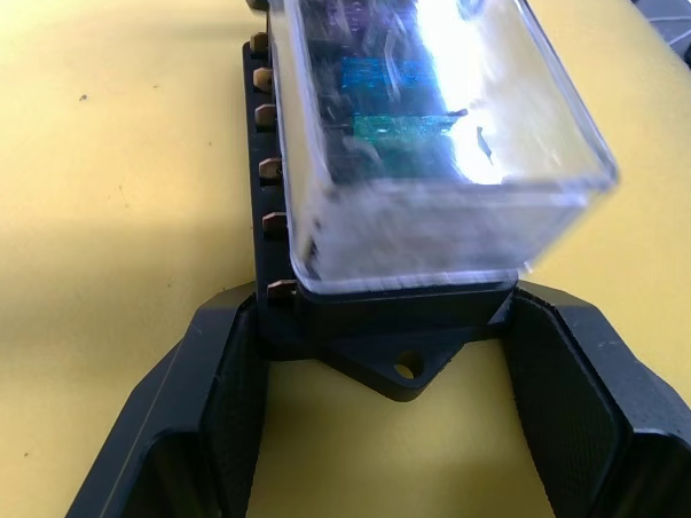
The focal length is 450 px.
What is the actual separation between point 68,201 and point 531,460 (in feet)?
0.402

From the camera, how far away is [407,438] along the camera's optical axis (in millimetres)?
89

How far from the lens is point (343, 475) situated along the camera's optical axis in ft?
0.278

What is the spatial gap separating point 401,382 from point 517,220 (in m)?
0.035

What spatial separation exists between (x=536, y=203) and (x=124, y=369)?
86mm

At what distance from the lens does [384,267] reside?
0.072 meters

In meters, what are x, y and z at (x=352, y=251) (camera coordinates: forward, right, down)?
(0.074, 0.001, -0.001)

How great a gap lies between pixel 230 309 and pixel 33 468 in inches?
1.92

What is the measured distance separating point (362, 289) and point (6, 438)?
0.074 m

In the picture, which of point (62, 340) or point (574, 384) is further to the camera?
point (62, 340)

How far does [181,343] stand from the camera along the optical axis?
0.069 meters

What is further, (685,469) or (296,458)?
(296,458)

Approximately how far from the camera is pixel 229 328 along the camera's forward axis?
71 millimetres

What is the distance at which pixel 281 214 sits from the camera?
89mm

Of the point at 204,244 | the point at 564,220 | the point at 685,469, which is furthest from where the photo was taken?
the point at 204,244

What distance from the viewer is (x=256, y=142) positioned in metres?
0.100

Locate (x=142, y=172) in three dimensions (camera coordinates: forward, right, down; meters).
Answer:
(0.120, -0.054, -0.023)

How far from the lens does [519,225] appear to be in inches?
3.05

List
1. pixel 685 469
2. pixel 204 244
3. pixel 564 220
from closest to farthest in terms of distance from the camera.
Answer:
pixel 685 469, pixel 564 220, pixel 204 244

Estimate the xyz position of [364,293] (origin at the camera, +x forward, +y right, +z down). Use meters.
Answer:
(0.073, 0.003, 0.006)

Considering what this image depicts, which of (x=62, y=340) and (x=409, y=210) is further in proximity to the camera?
(x=62, y=340)

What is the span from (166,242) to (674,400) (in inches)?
4.05

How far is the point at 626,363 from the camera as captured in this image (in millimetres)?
66
